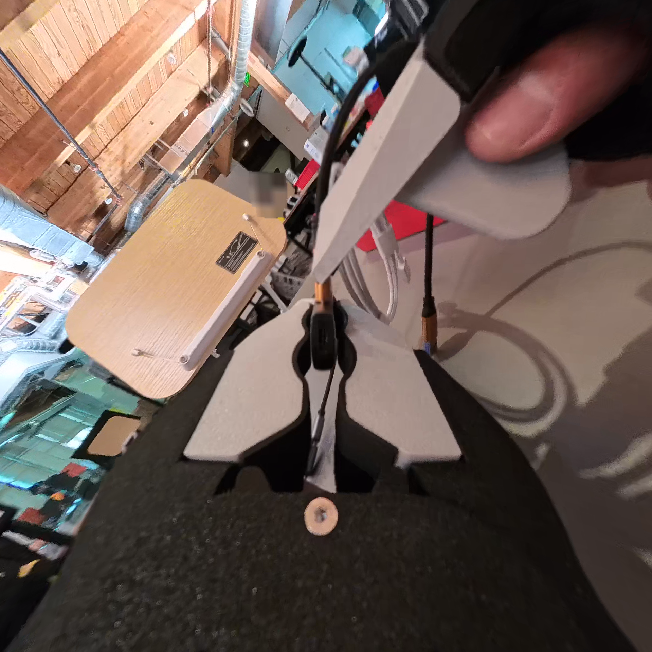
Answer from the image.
### How far into the scene is the gold-collared usb-c plug at [323, 291], counting from the camera?
roughly 11.2 centimeters

### How far would I have to move to get from the small black hub at [323, 338] to the gold-collared usb-c plug at [323, 291] in a straight line?
roughly 2.2 centimeters

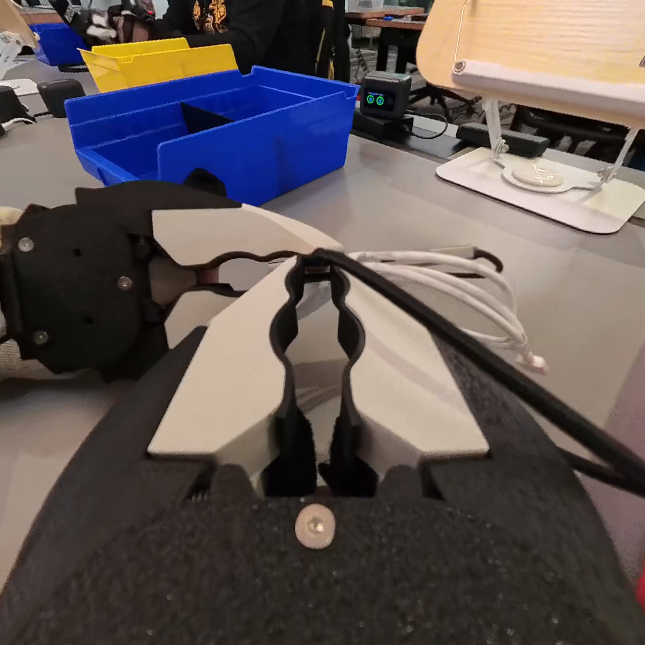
### How far into the scene is the white stand at [471, 170], counting from the camera?
roughly 45.7 centimeters

### How far would I have to move to get from the yellow bin at [160, 61] to the white stand at [471, 170] in a straight line?
roughly 70.6 centimeters

